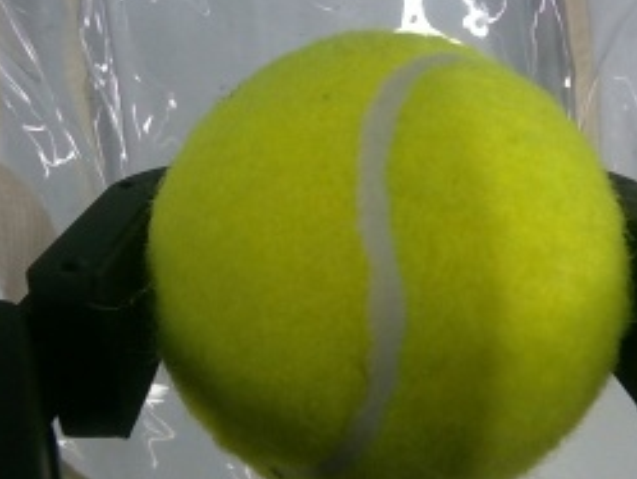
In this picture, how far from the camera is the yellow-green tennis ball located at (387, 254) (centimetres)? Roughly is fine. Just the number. 6
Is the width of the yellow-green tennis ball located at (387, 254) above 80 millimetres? No.
